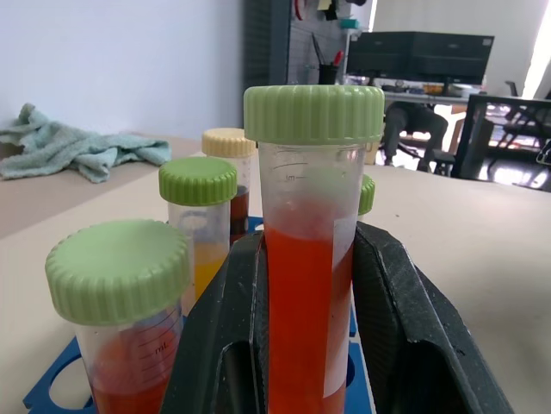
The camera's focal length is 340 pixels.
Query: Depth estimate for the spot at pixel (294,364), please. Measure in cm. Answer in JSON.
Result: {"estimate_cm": 9.5}
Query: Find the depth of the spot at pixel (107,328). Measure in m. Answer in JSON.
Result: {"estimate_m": 0.090}
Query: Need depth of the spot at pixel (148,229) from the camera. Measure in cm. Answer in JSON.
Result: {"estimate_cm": 10.5}
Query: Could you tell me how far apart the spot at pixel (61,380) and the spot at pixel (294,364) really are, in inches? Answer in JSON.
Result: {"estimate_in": 4.0}
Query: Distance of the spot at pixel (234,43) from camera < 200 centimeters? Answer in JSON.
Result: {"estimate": true}
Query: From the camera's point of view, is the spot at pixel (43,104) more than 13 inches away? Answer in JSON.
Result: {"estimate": true}
